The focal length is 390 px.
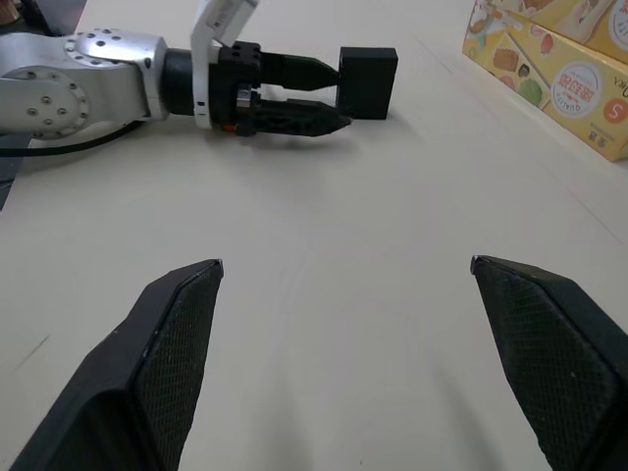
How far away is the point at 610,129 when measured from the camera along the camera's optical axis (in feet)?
1.02

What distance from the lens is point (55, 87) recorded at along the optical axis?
0.821ft

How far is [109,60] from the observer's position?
262 millimetres

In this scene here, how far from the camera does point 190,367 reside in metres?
0.08

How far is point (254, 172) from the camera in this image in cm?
28.5

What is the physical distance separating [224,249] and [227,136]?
118 millimetres

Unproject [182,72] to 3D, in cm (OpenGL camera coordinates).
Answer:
(-9.2, 11.8, -27.7)

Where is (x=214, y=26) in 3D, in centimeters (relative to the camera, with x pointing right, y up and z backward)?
(-6.3, 13.7, -25.2)

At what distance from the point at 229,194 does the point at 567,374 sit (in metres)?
0.23

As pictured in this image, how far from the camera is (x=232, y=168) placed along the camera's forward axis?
287mm

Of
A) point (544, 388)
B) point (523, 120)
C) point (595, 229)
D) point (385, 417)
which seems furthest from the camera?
point (523, 120)

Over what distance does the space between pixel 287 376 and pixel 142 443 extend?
130 millimetres

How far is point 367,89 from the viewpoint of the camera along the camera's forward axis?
1.048 ft

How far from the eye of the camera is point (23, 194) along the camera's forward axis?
254 millimetres

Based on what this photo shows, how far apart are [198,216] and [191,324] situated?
0.18 meters

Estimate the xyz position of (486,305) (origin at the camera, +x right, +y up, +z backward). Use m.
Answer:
(0.045, -0.018, -0.099)

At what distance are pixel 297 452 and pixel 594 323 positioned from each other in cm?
13.6

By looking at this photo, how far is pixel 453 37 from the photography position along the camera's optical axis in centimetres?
47.4

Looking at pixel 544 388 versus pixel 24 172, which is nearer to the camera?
pixel 544 388

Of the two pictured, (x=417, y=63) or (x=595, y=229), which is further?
(x=417, y=63)

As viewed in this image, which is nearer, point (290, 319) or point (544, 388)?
point (544, 388)

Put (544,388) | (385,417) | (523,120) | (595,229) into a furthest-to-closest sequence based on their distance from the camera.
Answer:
(523,120) → (595,229) → (385,417) → (544,388)

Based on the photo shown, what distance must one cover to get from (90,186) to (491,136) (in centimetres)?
32.4
